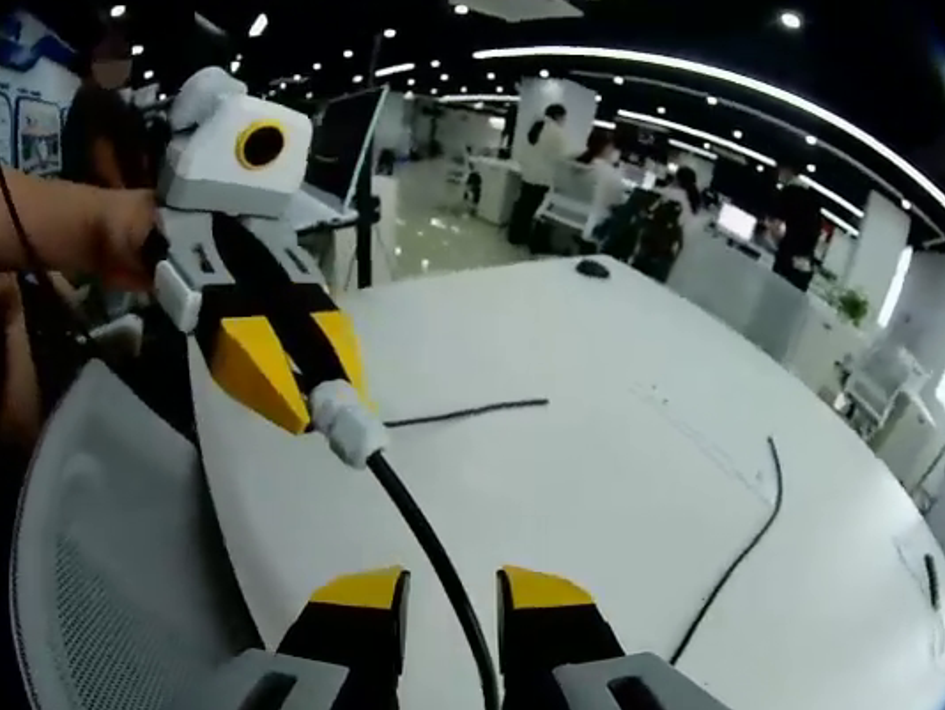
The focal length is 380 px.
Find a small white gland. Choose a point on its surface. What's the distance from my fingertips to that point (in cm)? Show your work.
Where the fingertips would meet: pixel (448, 560), depth ≈ 12.5 cm
Small white gland: pixel (342, 425), depth ≈ 12.0 cm
Ahead = object depth - fingertip depth = 12.0 - 12.5 = -0.5 cm
Right of the fingertips ≈ -3.5 cm
Down from the fingertips ≈ -5.0 cm
Total distance = √(ahead² + right² + down²) = √((-0.5)² + (-3.5)² + (-5.0)²) = 6.1 cm
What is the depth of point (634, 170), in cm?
280.8
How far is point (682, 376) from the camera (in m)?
0.579
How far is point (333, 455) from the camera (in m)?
0.376
